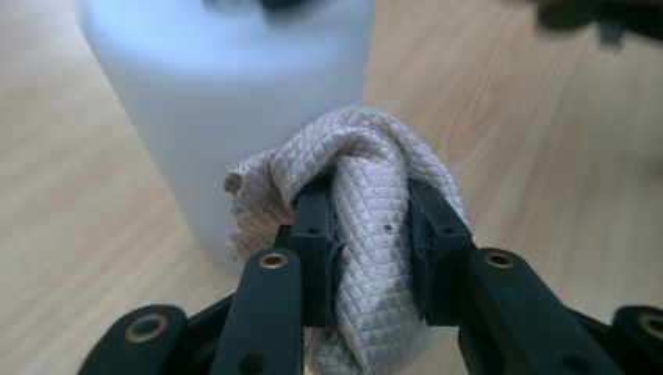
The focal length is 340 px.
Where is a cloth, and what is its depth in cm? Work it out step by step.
Position in the image: (357, 144)
Endpoints: (293, 140), (428, 345)
Apparent size = √((428 - 293)² + (345 - 140)²) = 245 px
Physical size ≈ 6.4 cm
Depth = focal length × physical size / apparent size = 340 × 6.4 / 245 = 8.9 cm
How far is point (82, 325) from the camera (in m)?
0.153
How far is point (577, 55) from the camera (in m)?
0.313
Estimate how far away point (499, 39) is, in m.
0.320
